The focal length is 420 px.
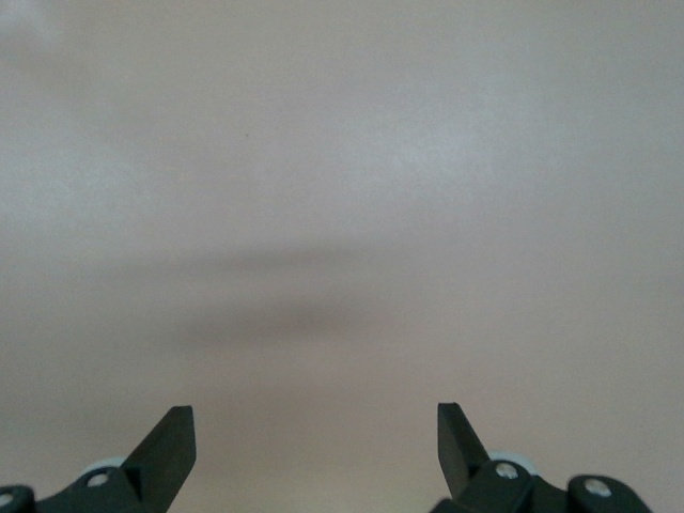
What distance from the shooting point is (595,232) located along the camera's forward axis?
57.9 centimetres

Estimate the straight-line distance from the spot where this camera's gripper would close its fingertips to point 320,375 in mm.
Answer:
487

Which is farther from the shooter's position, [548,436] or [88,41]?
[548,436]

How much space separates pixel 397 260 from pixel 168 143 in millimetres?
369

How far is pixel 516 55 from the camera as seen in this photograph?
54.7 cm

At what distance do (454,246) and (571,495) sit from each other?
0.512 meters

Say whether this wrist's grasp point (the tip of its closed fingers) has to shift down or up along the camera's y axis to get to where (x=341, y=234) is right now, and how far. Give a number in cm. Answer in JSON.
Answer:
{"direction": "up", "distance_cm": 9.4}

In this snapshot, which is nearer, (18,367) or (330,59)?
(330,59)

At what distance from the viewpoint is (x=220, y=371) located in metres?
0.642

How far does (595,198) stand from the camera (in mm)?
572

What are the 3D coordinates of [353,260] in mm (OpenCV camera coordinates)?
(12, 3, 604)

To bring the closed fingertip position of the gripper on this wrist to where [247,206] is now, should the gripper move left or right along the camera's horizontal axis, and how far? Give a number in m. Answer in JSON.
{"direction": "left", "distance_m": 0.130}

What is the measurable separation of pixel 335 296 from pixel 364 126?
0.246m

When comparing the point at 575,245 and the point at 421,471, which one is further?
the point at 421,471

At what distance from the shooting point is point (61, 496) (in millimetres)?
104

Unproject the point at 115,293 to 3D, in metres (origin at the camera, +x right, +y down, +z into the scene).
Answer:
(-0.351, 0.054, 0.631)

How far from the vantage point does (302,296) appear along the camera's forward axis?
2.022ft

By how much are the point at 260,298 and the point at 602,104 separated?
1.798ft

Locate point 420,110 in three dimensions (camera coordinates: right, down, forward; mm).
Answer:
(104, -202, 565)

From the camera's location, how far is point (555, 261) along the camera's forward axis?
0.589 metres

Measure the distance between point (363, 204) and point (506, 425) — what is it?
403 millimetres

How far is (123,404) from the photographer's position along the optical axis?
0.660 metres

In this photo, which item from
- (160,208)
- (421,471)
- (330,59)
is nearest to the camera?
(330,59)

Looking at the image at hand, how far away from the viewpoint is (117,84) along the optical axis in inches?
22.84

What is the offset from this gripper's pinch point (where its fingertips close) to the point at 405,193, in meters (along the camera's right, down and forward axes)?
(0.097, -0.150, 0.421)

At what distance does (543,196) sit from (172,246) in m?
0.540

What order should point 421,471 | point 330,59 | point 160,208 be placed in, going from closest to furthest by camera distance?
point 330,59
point 160,208
point 421,471
